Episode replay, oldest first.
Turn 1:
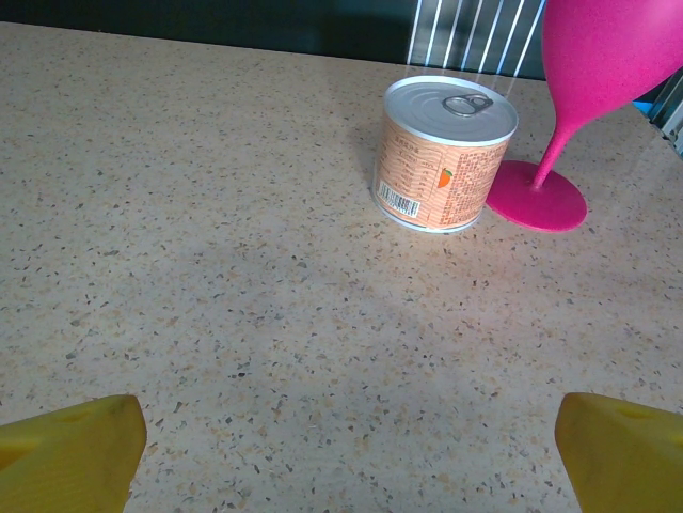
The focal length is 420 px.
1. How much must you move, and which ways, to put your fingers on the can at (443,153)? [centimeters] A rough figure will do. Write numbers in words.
Right five centimetres, up three centimetres and forward fifteen centimetres
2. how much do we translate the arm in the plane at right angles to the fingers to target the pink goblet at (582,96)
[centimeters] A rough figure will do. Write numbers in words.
Right thirteen centimetres and up five centimetres
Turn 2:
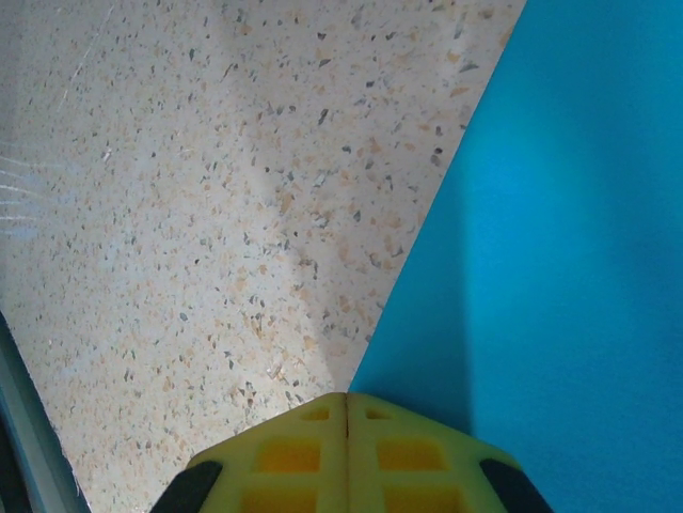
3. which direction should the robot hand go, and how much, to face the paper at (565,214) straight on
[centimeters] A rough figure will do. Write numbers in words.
Right three centimetres and up five centimetres
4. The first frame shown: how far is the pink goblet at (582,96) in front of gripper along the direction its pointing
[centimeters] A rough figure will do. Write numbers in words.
Seventeen centimetres
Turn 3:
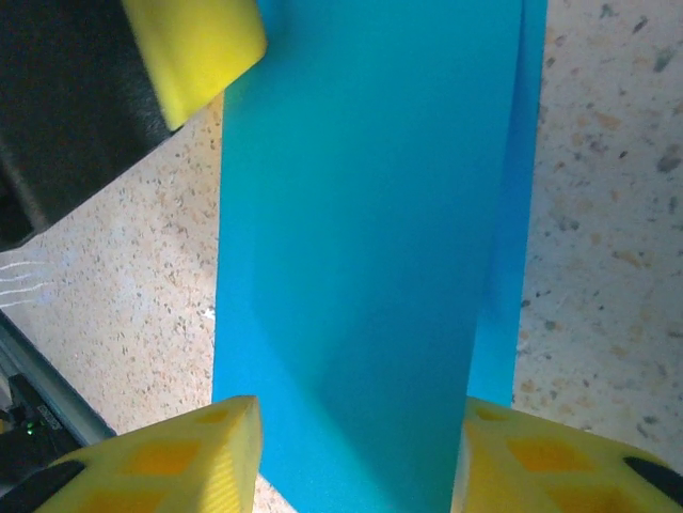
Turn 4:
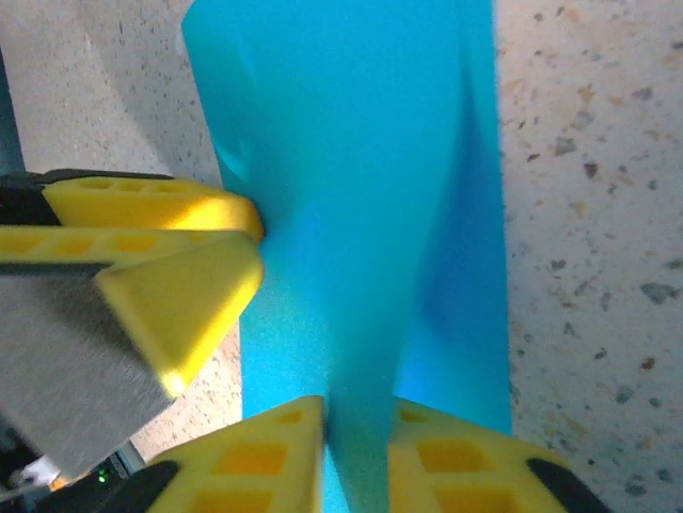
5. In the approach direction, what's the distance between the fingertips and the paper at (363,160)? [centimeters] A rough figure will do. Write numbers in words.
Three centimetres
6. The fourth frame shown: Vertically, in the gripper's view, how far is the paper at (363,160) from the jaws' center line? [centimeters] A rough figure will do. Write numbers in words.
Up five centimetres
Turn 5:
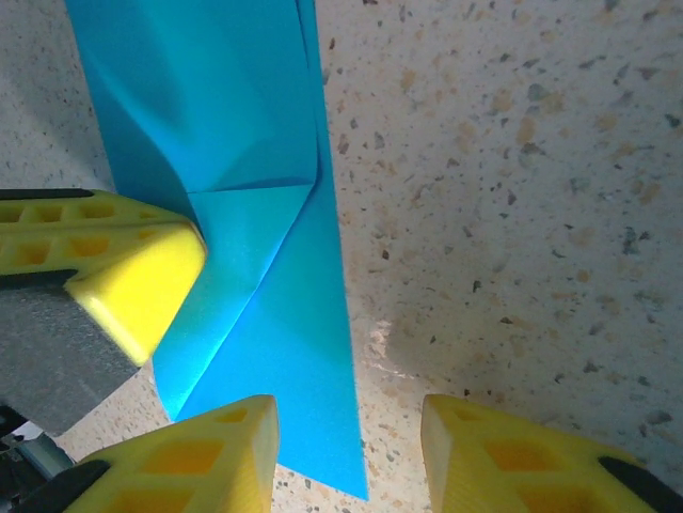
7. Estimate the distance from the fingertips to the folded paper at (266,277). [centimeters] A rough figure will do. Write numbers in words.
Five centimetres
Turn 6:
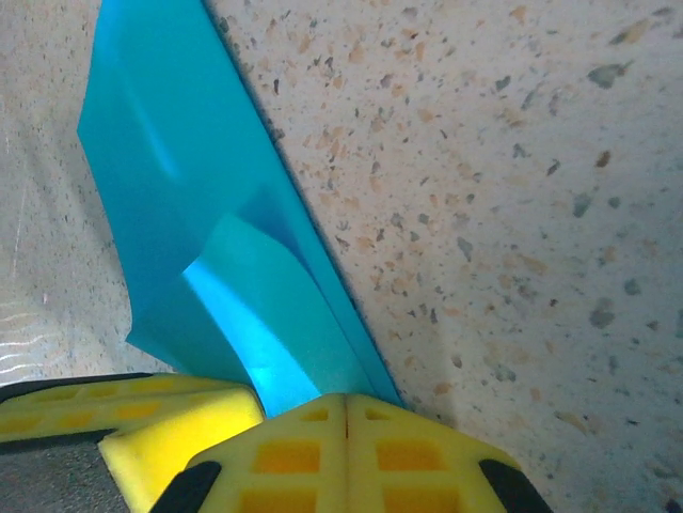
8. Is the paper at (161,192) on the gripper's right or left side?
Left
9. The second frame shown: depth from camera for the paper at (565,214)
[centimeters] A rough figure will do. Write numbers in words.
Seven centimetres
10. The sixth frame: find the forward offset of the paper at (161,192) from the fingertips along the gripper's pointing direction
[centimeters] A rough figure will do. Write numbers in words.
Seven centimetres
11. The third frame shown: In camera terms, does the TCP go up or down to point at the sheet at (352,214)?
Up
